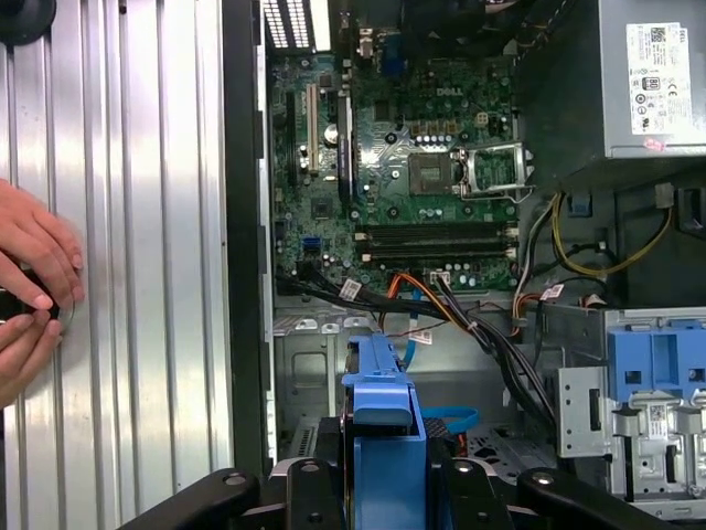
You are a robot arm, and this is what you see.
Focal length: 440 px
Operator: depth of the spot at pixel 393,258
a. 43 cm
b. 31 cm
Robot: a. 43 cm
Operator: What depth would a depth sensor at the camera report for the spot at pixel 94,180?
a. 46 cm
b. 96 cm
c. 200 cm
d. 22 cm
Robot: a. 46 cm
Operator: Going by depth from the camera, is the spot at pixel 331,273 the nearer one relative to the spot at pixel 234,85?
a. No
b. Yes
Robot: a. No
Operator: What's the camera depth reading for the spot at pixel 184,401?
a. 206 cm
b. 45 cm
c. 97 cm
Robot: b. 45 cm
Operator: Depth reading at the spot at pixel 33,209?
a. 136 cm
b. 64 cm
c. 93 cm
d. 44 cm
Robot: d. 44 cm
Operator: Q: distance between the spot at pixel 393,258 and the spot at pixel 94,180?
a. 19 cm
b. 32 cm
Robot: b. 32 cm
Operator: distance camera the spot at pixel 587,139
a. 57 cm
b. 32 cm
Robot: b. 32 cm
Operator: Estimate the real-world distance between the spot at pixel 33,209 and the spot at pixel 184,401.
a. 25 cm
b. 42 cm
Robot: a. 25 cm
